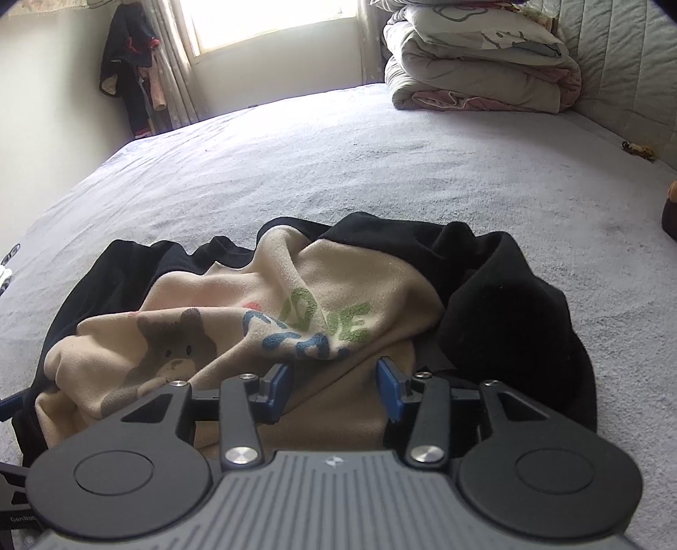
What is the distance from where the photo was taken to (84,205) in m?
0.72

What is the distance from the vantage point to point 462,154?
41.4 cm

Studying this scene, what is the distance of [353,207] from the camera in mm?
335

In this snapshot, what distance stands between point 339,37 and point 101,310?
96.76 inches

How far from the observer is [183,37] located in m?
1.72

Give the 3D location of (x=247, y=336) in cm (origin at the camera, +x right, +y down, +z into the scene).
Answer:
(-4.4, 2.5, 15.2)

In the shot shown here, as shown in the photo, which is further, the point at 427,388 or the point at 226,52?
the point at 226,52

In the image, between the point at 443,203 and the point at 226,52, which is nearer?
the point at 443,203

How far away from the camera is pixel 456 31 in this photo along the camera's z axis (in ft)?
1.62

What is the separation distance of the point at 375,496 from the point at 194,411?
0.06 meters

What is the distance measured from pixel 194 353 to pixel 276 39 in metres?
2.55

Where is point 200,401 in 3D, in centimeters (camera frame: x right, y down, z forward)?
(-3.9, 3.3, 8.1)

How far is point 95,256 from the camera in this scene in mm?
393

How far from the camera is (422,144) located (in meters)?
0.47

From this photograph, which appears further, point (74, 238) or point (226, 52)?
point (226, 52)

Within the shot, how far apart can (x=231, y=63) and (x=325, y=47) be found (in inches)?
29.59

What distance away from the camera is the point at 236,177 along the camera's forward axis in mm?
510

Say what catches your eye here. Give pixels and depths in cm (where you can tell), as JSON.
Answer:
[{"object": "headboard", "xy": [620, 70]}, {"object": "beige cloth", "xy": [351, 296], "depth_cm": 17.9}]
